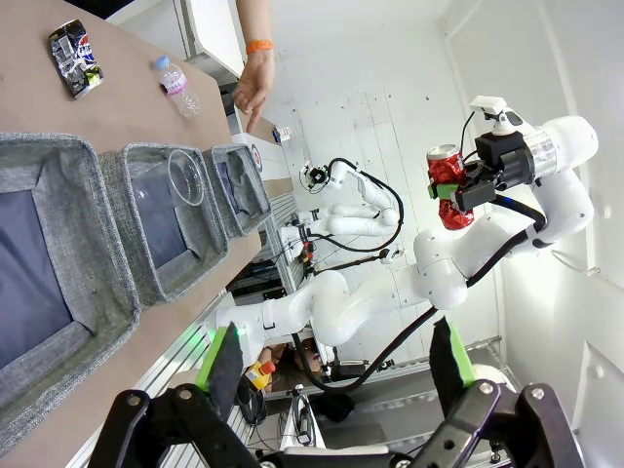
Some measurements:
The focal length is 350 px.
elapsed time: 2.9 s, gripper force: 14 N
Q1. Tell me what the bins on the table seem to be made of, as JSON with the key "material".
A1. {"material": "woven fabric"}

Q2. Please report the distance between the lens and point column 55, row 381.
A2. 9.3 inches

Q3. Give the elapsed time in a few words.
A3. 2.9 s

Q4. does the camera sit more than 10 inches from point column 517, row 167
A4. Yes

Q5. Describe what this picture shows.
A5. A white robot arm holds up a crushed red can beside a table with grey bins, a plastic bottle and a dark crumpled item, while a person's hand reaches in and another robot arm stands in the background.

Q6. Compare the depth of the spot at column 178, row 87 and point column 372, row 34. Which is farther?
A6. Point column 372, row 34

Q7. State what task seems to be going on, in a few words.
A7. Sorting recyclables into bins

